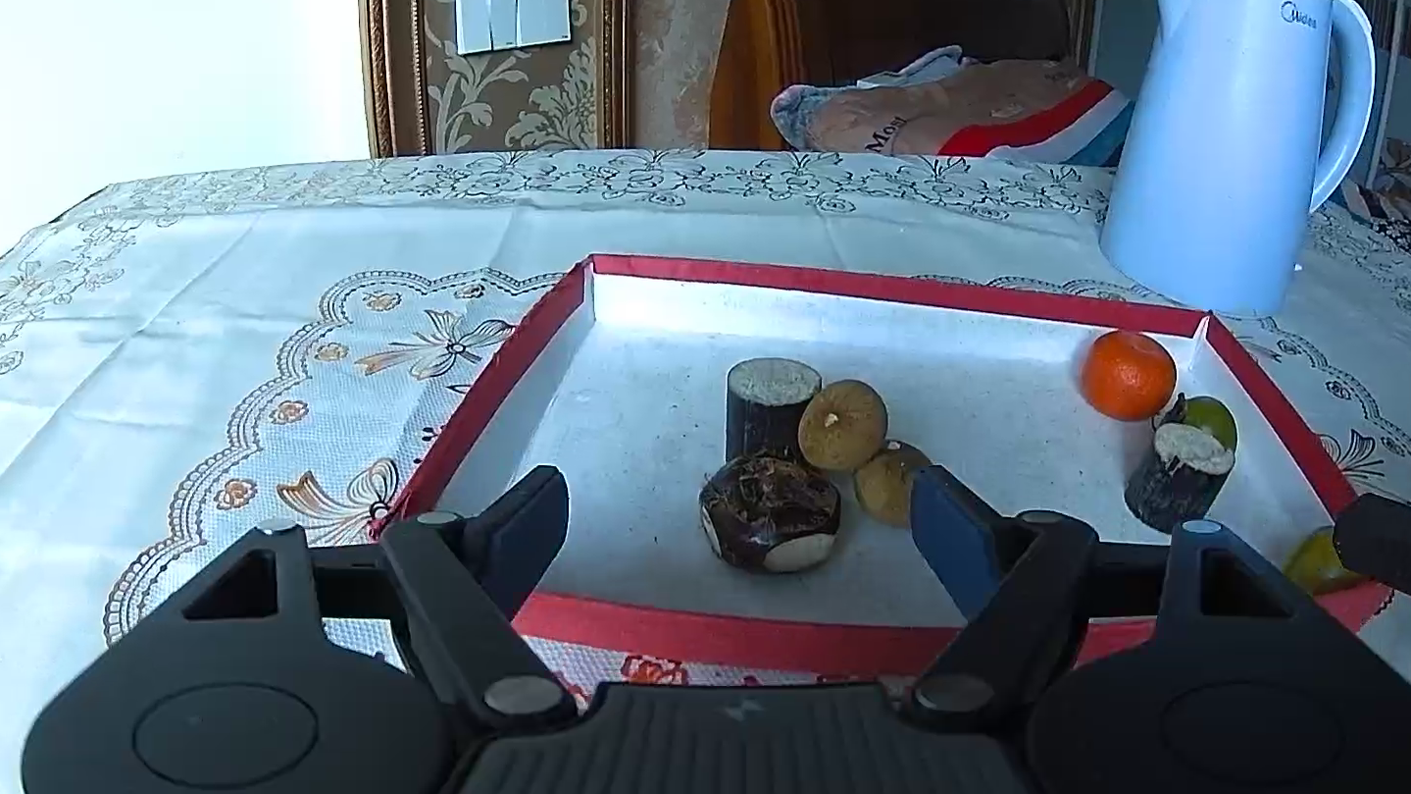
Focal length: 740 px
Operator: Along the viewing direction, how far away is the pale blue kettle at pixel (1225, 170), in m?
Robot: Estimated at 0.383 m.
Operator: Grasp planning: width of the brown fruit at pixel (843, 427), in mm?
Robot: 28 mm, roughly.
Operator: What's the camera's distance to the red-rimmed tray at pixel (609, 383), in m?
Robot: Maybe 0.307 m.
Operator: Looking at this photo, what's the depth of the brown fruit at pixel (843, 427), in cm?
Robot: It's roughly 22.7 cm from the lens.
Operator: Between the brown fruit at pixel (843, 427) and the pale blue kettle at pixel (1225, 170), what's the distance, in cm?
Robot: 33.7 cm
